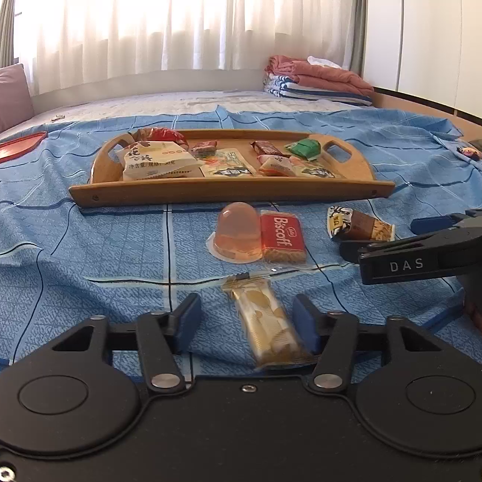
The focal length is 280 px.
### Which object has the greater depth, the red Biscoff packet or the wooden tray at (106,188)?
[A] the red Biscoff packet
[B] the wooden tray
B

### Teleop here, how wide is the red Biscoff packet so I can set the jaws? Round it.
0.03 m

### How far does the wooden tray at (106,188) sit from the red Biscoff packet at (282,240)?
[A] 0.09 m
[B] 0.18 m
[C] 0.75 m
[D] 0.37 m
B

